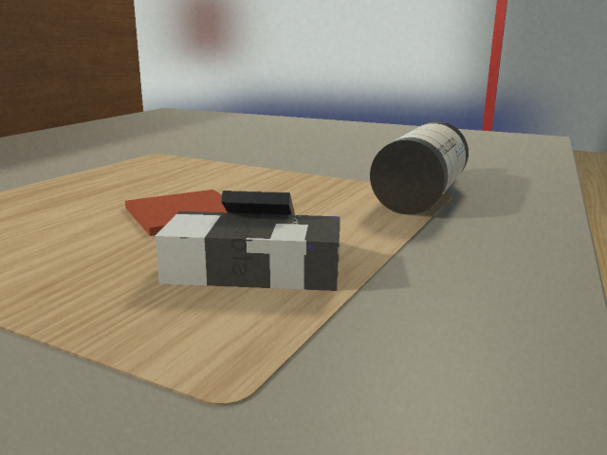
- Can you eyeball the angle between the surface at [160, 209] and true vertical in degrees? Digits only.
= 90
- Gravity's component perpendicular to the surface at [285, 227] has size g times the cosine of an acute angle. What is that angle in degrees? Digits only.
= 0
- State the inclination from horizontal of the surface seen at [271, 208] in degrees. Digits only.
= 39
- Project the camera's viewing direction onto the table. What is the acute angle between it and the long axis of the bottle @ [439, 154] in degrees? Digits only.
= 25
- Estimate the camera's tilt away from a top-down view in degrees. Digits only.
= 71
